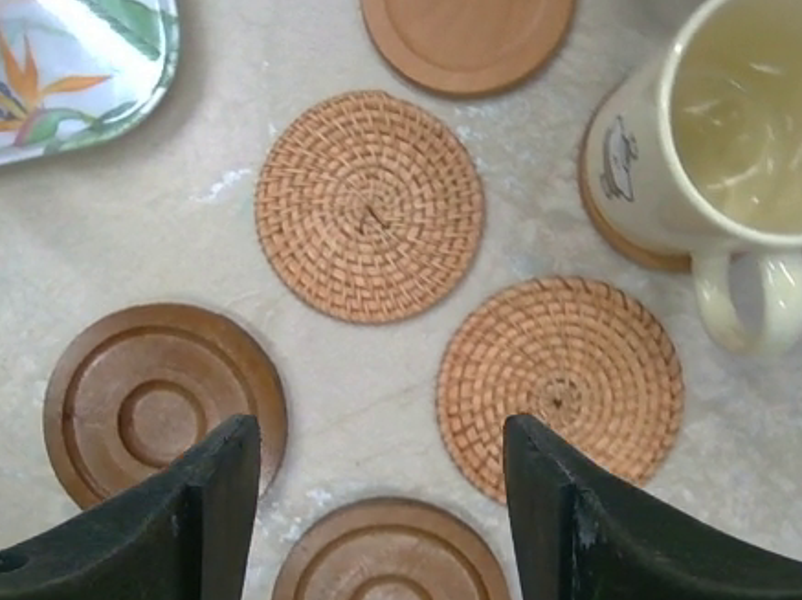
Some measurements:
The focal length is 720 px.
> Looking down the gripper's axis, how far ahead of the tips is the pale yellow ceramic mug in inches? Tell me briefly.
Still 6.5 inches.
> Approach-axis distance from fingertips to the woven coaster at (367, 193), please. (in inches) Tell me briefly.
6.5 inches along the approach axis.
> How far is the woven coaster at (367, 193) laterally from where the fingertips are in inches? Tell me briefly.
Just about 0.3 inches left.
